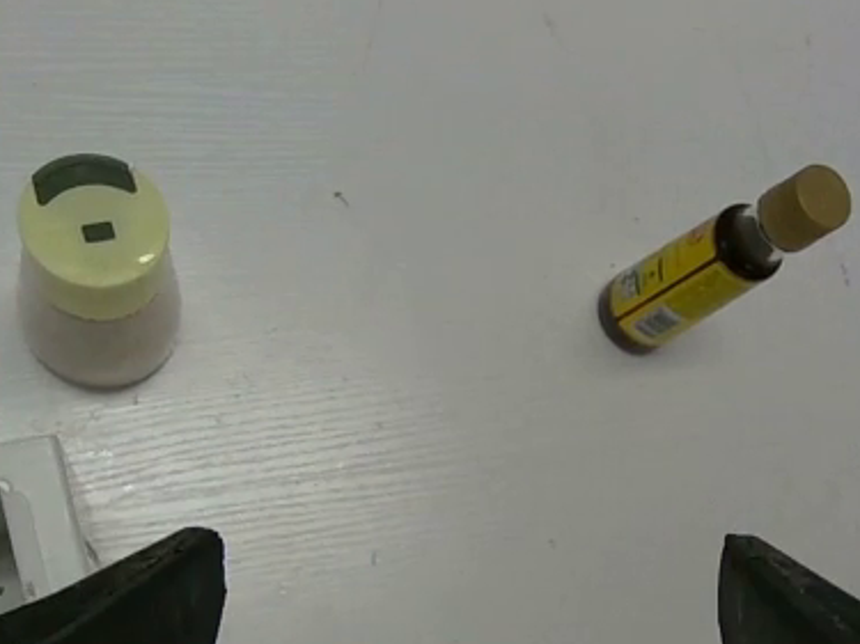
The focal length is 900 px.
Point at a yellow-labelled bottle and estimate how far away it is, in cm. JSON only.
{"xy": [661, 296], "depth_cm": 43.5}
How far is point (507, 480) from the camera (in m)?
0.448
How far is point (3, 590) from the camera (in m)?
0.337
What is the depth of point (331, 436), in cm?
41.8
